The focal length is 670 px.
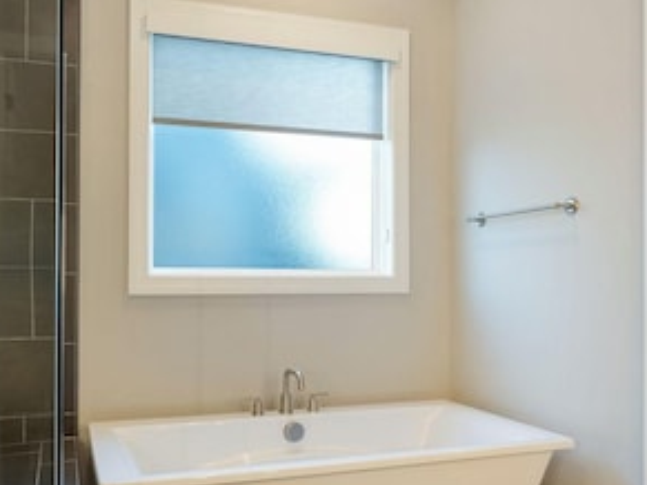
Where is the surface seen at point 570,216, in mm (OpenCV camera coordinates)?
(897, -86, 2514)

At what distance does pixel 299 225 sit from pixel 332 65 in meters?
0.74

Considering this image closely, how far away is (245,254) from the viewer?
2.96m

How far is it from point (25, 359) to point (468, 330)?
1.90 m

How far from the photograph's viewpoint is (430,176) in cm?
325

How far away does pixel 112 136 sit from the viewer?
2715mm

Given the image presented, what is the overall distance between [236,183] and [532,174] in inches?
48.5

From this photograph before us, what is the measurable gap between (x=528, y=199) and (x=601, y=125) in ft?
1.44

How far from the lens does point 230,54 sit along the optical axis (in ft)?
9.65

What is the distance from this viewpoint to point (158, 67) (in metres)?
2.84

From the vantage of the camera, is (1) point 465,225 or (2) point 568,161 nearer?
(2) point 568,161

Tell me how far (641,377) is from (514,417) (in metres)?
0.71

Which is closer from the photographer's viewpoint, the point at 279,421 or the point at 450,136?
the point at 279,421

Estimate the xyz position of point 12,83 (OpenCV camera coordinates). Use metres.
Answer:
(-1.16, -0.58, 2.50)

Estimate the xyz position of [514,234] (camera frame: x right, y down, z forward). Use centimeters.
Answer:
(78, -2, 282)

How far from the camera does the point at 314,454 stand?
2689mm

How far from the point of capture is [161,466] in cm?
242

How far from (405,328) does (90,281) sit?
1.43m

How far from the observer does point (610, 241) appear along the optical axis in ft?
7.63

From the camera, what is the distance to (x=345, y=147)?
3.19 metres
